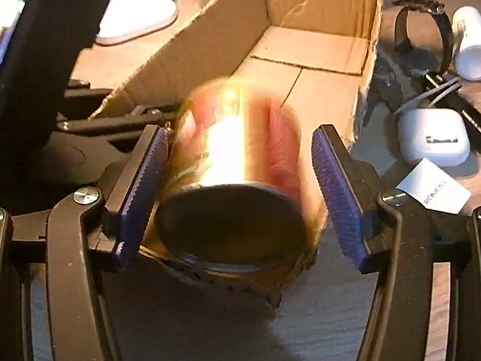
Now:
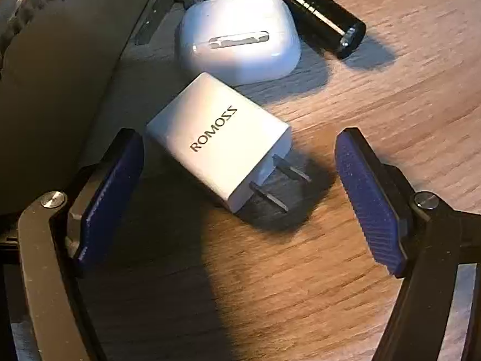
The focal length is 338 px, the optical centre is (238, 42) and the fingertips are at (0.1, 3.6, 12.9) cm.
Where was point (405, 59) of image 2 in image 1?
out of view
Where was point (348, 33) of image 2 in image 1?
out of view
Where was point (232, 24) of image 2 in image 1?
[436, 128]
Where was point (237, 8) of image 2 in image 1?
[437, 117]
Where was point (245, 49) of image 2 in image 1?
[444, 146]
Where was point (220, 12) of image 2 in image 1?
[427, 119]
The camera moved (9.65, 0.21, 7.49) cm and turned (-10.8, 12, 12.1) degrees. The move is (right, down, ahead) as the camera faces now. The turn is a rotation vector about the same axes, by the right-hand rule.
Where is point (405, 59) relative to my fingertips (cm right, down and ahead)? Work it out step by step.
Match in image 1: out of view, so can't triangulate
Depth ≈ 14.9 cm
Right of the camera ≈ 8.1 cm
Down from the camera ≈ 0.8 cm
From the fingertips = (right, down, depth) − fingertips = (8.1, 0.8, 14.9) − (0.1, 3.6, 12.9) = (8.0, -2.8, 2.0) cm
Would the fingertips close on that exact spot? no
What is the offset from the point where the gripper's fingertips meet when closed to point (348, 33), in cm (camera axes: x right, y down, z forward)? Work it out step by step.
Match in image 1: out of view, so can't triangulate
Depth ≈ 14.6 cm
Right of the camera ≈ 5.0 cm
Down from the camera ≈ -0.4 cm
From the fingertips = (right, down, depth) − fingertips = (5.0, -0.4, 14.6) − (0.1, 3.6, 12.9) = (4.9, -4.0, 1.7) cm
Would the fingertips close on that exact spot? no
